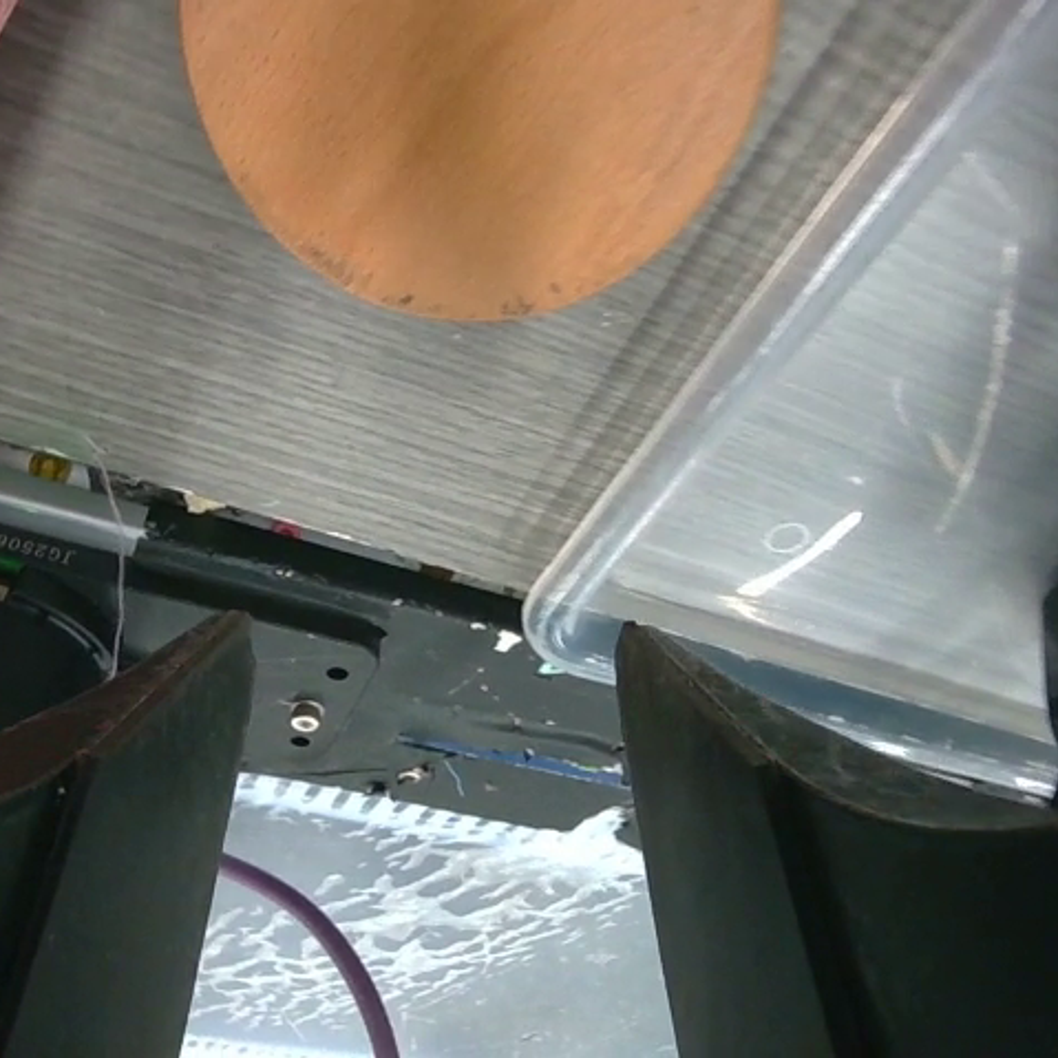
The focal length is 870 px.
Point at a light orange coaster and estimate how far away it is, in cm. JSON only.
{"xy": [471, 160], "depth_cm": 14.0}
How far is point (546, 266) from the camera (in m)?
0.15
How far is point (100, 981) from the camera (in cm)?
8.5
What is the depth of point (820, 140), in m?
0.14
